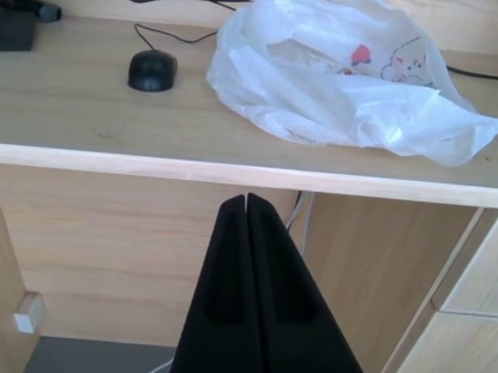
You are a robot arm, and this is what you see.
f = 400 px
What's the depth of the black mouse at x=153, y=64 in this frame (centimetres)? I'd estimate 42.5 centimetres.
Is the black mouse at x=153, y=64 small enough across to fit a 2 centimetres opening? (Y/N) N
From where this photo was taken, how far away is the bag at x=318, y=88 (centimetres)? 30.7 centimetres.
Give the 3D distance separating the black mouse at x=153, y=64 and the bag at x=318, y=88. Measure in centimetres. Close to 19.9 centimetres.
